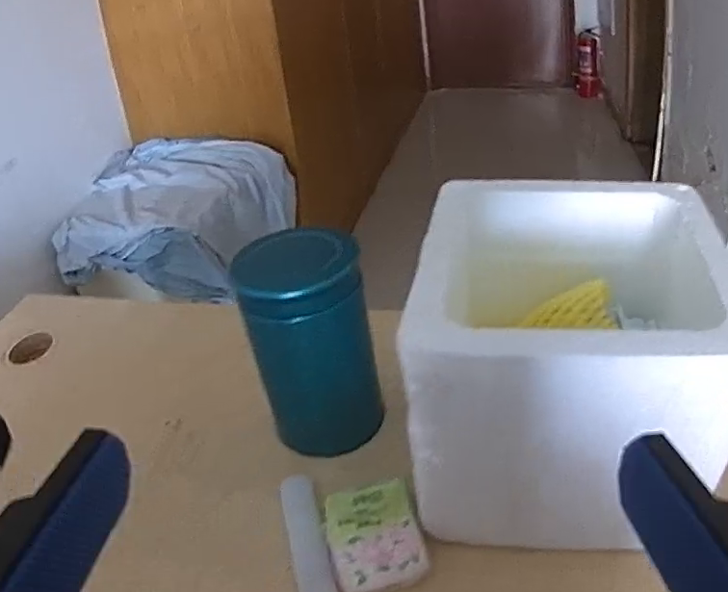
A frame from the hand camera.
[request] For this image, is pixel (x=293, y=550) less than 1.5ft away from the camera?
[reply] Yes
[request] How far away does pixel (x=111, y=110) sit from the point where this was shot? Use feet. Tell me briefly.
[reply] Approximately 5.5ft.
[request] What is the depth value of pixel (x=651, y=115)? Use feet. Tell me briefly.
[reply] Somewhere near 8.4ft.
[request] Check: pixel (x=451, y=93) nearer than 30ft to camera?
[reply] Yes
[request] How far does the camera sit from pixel (x=85, y=453)? Use feet. Tell me briefly.
[reply] 0.3ft.
[request] Which is farther away in this picture, pixel (x=39, y=411) or pixel (x=167, y=136)? Tell me briefly.
[reply] Pixel (x=167, y=136), by depth.
